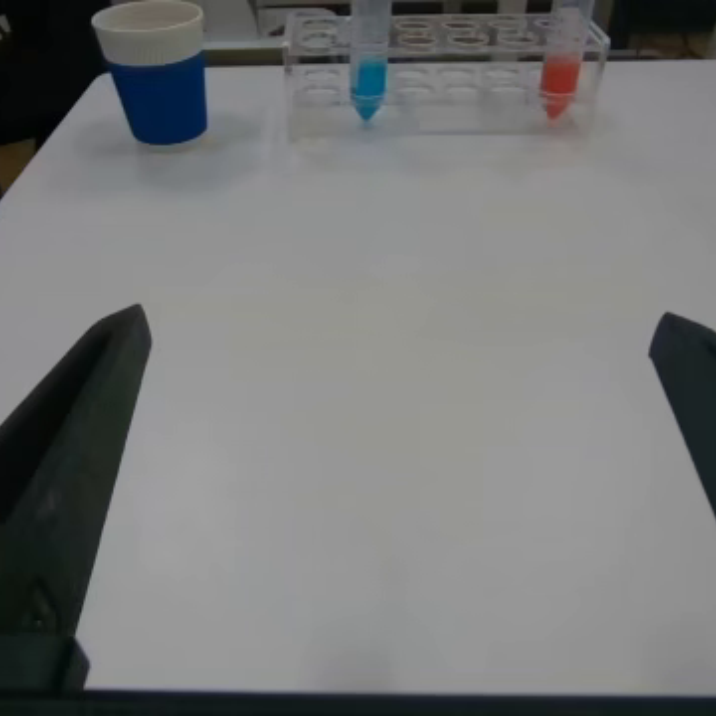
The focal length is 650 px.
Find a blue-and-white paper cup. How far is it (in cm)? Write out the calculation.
Pixel: (154, 100)
Edges: (112, 75), (203, 71)
Span in the image = sqrt((203 - 112)**2 + (75 - 71)**2) = 91 px
Physical span ~ 6.4 cm
Depth = focal length * physical span / span in the image = 650 * 6.4 / 91 = 45.7 cm
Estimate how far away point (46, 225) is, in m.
0.418
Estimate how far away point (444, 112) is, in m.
0.524
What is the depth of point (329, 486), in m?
0.271
